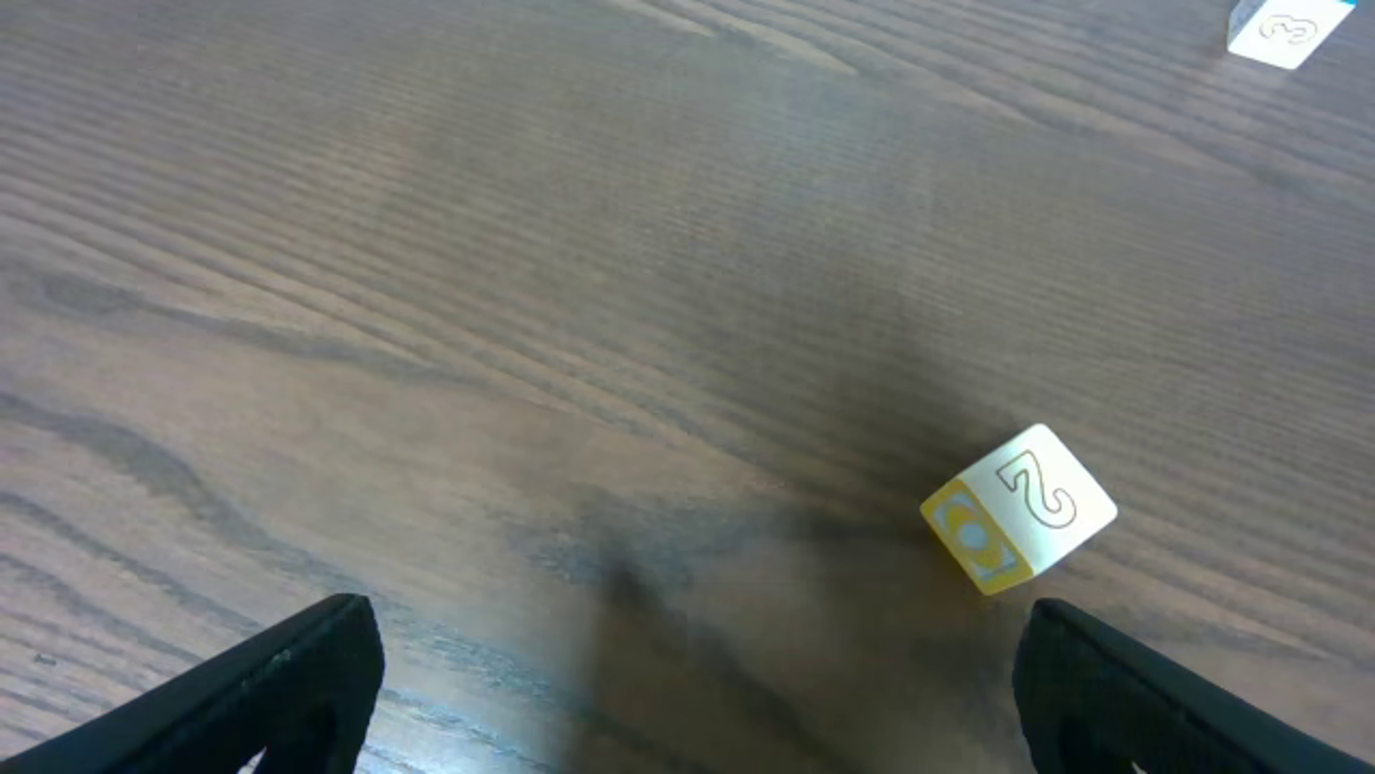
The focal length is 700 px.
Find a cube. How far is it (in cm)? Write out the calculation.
Location: (1023, 506)
Edge pixels: (955, 556), (1080, 465)
Apparent span = √((1080 − 955)² + (556 − 465)²) = 155 px
Physical span ≈ 4.0 cm
Depth = focal length × physical span / apparent span = 700 × 4.0 / 155 = 18.1 cm
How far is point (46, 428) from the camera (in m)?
0.20
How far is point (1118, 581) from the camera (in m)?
0.20
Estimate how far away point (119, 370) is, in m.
0.21
